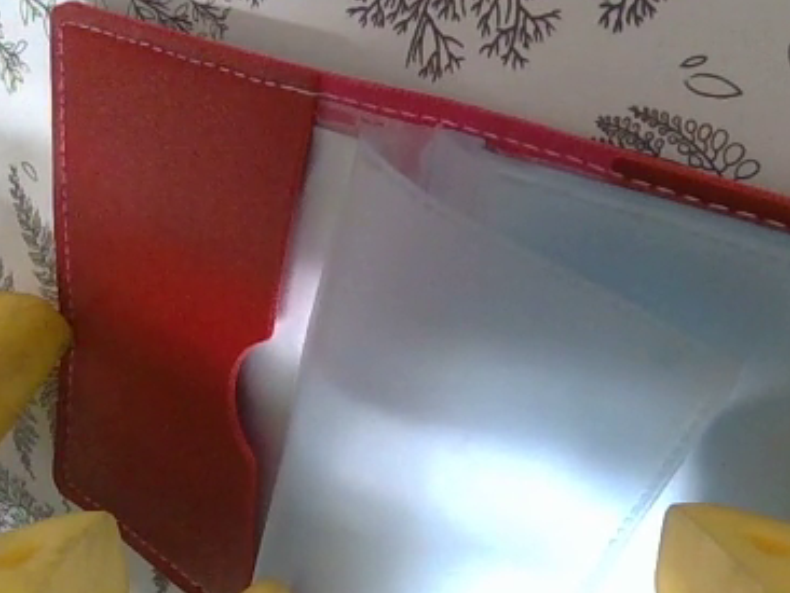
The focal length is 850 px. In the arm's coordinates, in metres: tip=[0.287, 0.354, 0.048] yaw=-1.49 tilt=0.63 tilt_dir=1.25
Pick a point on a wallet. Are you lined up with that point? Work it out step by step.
Wallet: at (402, 333)
Spot straight below the gripper: (482, 467)
Offset right in the image ≈ -0.012 m
Offset up in the image ≈ 0.017 m
Image right, in the arm's axes = (cos(yaw), sin(yaw)) = (cos(-1.49), sin(-1.49)) = (0.081, -0.997)
Image up, in the arm's axes = (-sin(yaw), cos(yaw)) = (0.997, 0.081)
Move = offset right × image right + offset up × image up = -0.012 × (0.081, -0.997) + 0.017 × (0.997, 0.081) = (0.016, 0.013) m
New position = tip + move = (0.287, 0.354) + (0.016, 0.013) = (0.303, 0.367) m
Distance to move = √(0.016² + 0.013²) = 0.021 m
Lined up (within 0.02 m)? 0.021 ≥ 0.02, so no
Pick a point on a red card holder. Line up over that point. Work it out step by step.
Red card holder: at (182, 130)
Spot straight below the gripper: (482, 467)
Offset right in the image ≈ -0.057 m
Offset up in the image ≈ 0.042 m
Image right, in the arm's axes = (cos(yaw), sin(yaw)) = (cos(-1.49), sin(-1.49)) = (0.081, -0.997)
Image up, in the arm's axes = (-sin(yaw), cos(yaw)) = (0.997, 0.081)
Move = offset right × image right + offset up × image up = -0.057 × (0.081, -0.997) + 0.042 × (0.997, 0.081) = (0.037, 0.060) m
New position = tip + move = (0.287, 0.354) + (0.037, 0.060) = (0.324, 0.414) m
Distance to move = √(0.037² + 0.060²) = 0.070 m
Lined up already (within 0.02 m)? 0.070 ≥ 0.02, so no
